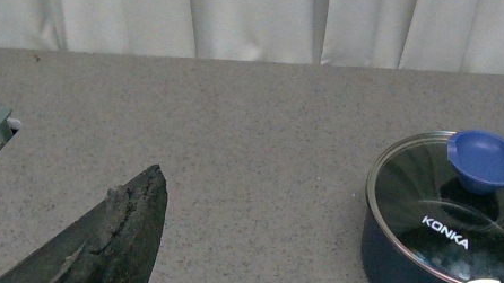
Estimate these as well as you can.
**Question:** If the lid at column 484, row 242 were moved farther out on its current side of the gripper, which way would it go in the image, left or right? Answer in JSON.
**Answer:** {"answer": "right"}

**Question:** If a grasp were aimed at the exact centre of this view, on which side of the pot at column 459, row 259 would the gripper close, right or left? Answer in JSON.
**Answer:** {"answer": "left"}

